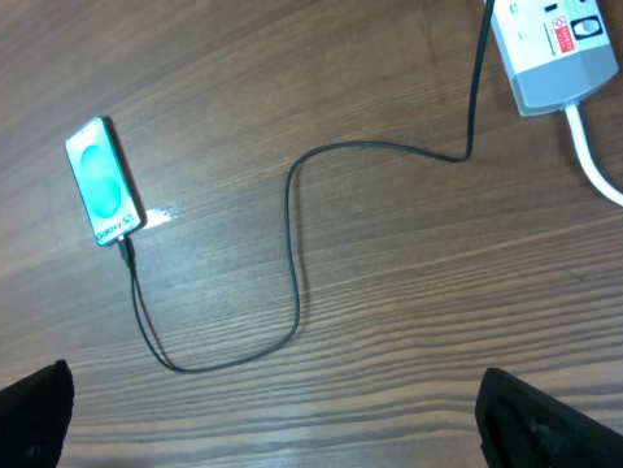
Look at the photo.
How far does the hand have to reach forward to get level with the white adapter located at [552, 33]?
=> I'd say 27.6cm.
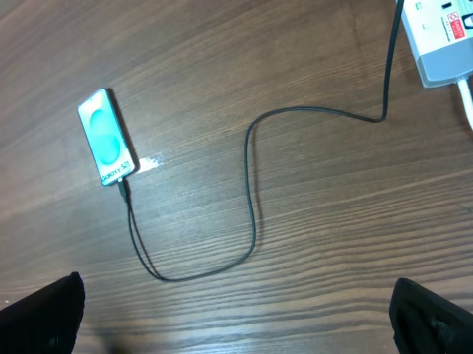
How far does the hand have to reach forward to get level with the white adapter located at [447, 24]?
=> I'd say 27.6cm.
